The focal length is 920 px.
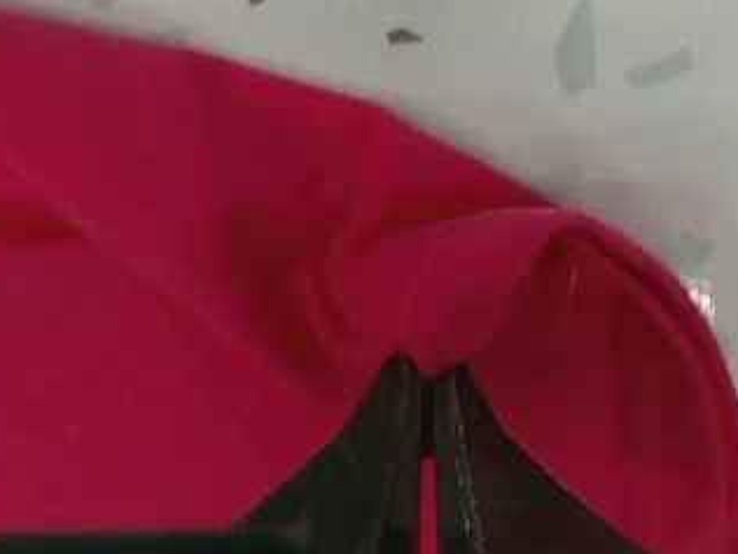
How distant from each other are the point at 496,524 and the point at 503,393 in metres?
0.082

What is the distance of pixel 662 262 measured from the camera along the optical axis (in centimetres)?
15.5

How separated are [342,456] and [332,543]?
25 millimetres

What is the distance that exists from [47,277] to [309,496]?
89mm

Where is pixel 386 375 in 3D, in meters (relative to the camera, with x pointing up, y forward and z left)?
(-0.014, 0.134, -0.003)

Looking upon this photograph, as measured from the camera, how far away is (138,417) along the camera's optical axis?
0.552ft

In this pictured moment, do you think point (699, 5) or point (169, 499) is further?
point (169, 499)

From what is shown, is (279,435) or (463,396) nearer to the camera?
(463,396)

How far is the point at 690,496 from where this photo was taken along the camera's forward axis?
6.55 inches

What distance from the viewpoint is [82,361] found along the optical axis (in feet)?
0.543

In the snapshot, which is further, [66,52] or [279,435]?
[279,435]

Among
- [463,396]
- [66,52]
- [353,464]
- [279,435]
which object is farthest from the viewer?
[279,435]

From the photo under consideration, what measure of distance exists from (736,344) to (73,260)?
0.117 meters

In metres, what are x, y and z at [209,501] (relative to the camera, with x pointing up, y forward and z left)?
(-0.042, 0.173, 0.029)

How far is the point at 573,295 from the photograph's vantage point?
157 millimetres

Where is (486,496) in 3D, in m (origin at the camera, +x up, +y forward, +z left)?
(-0.021, 0.088, -0.011)

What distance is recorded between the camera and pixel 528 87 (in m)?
0.148

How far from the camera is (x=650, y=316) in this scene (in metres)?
0.155

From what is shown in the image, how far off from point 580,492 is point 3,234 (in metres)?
0.111

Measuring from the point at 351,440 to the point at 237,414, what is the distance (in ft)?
0.209

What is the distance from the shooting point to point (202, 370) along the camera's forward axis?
0.164 meters

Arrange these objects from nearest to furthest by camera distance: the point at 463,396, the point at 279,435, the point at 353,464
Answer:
the point at 353,464
the point at 463,396
the point at 279,435

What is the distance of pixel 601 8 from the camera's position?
5.64 inches
